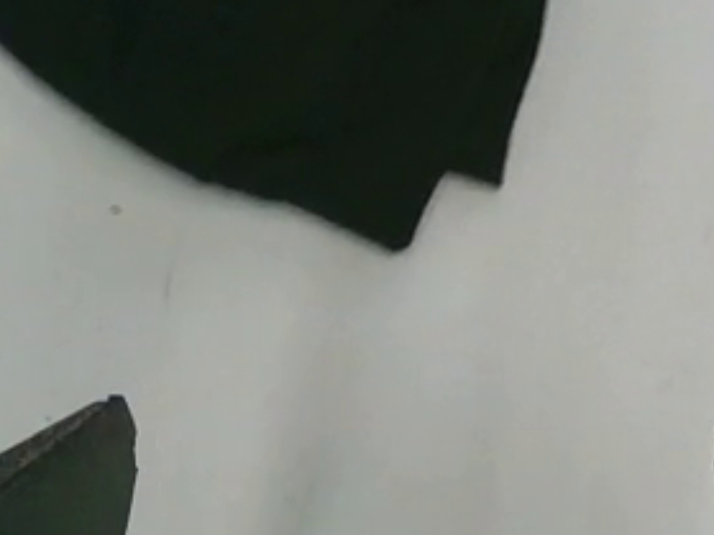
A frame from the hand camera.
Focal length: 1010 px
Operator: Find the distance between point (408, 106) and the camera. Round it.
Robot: 15 inches
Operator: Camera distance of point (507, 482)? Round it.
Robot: 14 inches
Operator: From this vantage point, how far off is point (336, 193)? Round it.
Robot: 15 inches
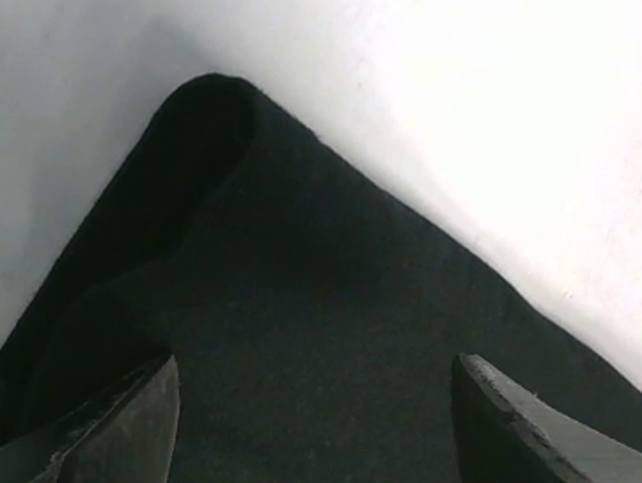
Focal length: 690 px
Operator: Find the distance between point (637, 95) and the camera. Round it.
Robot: 9 inches
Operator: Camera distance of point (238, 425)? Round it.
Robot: 7 inches
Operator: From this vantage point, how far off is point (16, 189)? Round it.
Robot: 5 inches
